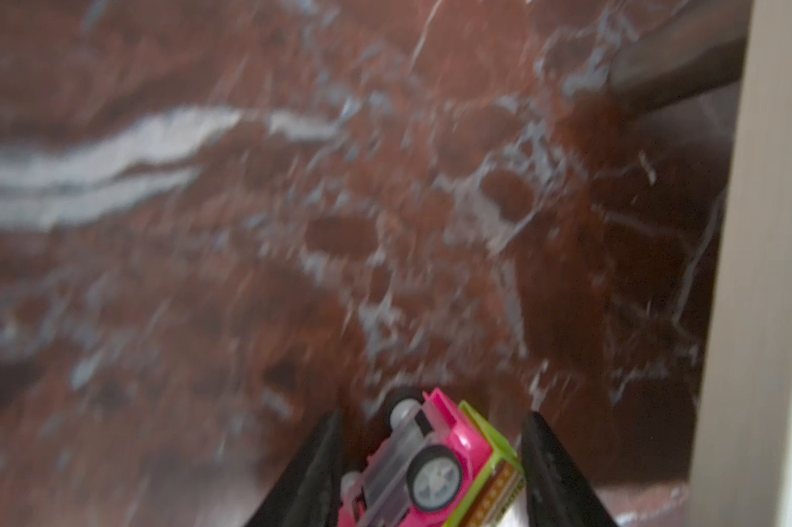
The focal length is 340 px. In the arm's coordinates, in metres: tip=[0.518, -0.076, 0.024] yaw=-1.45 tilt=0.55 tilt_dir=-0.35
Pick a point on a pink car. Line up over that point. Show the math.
Pink car: at (401, 499)
Where the gripper would land: (436, 436)
Error right in the picture ≈ -0.012 m
Error up in the picture ≈ -0.006 m
Picture right, in the arm's axes = (cos(yaw), sin(yaw)) = (cos(-1.45), sin(-1.45)) = (0.121, -0.993)
Picture up, in the arm's axes = (-sin(yaw), cos(yaw)) = (0.993, 0.121)
Move = error right × picture right + error up × picture up = -0.012 × (0.121, -0.993) + (-0.006) × (0.993, 0.121) = (-0.007, 0.011) m
Goal = tip + move = (0.518, -0.076) + (-0.007, 0.011) = (0.511, -0.065) m
Length of the move = √((-0.007)² + 0.011²) = 0.013 m
Lined up already (within 0.02 m)? 0.013 < 0.02, so yes
